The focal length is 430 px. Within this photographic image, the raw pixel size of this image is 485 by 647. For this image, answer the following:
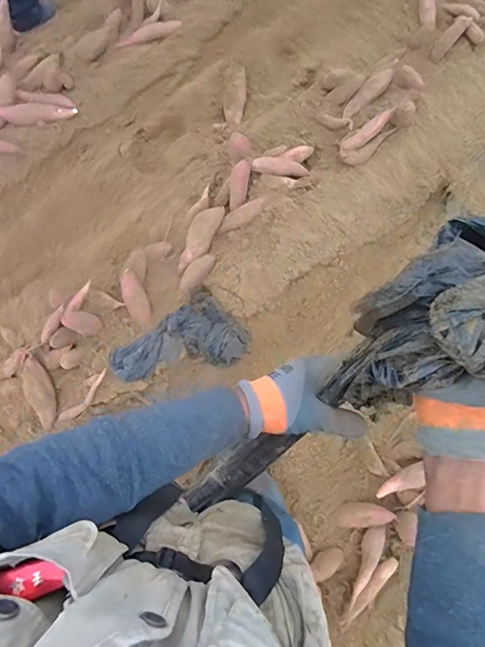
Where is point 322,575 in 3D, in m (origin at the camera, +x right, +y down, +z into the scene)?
(0.251, 0.794, 1.360)

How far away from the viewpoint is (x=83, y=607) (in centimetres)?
24.9

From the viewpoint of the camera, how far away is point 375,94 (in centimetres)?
171.5

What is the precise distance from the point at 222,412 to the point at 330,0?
2.23m

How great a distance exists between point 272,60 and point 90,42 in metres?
0.78

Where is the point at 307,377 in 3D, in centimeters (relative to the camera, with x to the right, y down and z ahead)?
(7.0, 5.8, 46.4)

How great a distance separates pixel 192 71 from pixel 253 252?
3.107 ft

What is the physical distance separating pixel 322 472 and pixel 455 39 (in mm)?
1839

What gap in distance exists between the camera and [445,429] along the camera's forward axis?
0.31 m

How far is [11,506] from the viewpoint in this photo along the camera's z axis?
0.34m

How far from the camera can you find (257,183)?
1.60 m

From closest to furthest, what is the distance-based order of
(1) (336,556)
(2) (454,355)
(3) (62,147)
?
(2) (454,355) < (1) (336,556) < (3) (62,147)

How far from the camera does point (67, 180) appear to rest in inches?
70.47

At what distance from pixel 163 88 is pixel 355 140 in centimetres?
86.5

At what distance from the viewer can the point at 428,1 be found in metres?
1.80

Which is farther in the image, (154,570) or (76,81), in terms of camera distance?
(76,81)

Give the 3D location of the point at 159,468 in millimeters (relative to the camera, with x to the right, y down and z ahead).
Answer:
(-81, 142, 420)

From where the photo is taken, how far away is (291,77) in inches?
76.04

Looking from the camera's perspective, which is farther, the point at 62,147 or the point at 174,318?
the point at 62,147

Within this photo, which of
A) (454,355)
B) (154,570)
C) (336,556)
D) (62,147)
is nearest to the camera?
(454,355)

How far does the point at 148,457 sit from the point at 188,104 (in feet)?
5.80

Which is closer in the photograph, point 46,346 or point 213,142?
point 46,346

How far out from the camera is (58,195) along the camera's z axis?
5.799 ft
